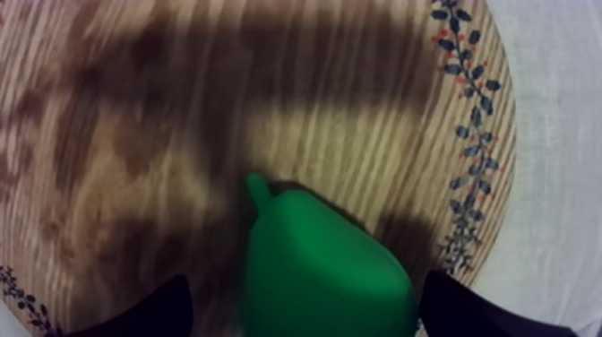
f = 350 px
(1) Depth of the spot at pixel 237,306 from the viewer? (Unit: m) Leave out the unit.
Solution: 0.171
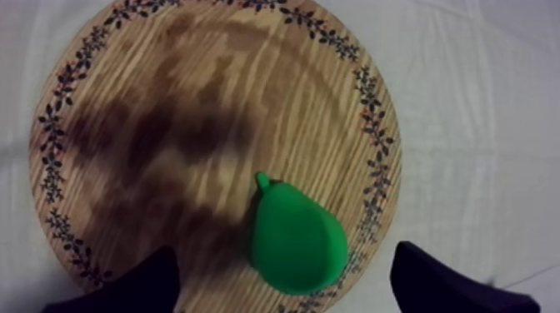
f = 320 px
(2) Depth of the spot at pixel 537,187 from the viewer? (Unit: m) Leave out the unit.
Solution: 0.350
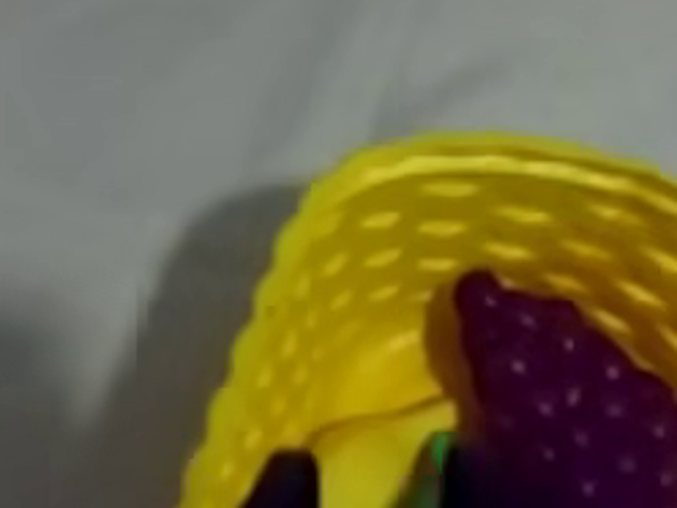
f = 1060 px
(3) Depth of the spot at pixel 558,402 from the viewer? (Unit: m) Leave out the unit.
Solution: 0.362
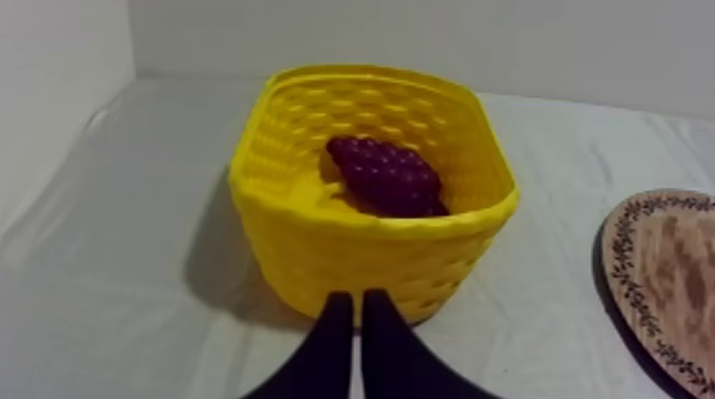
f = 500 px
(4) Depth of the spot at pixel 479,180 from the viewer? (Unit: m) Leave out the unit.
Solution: 0.381
